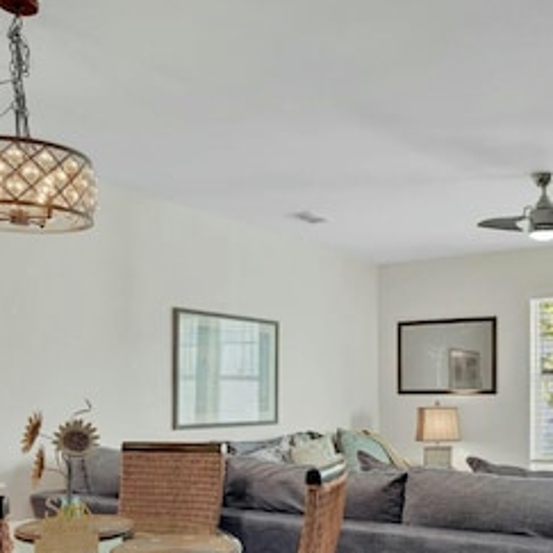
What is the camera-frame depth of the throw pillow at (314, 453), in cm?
521.1
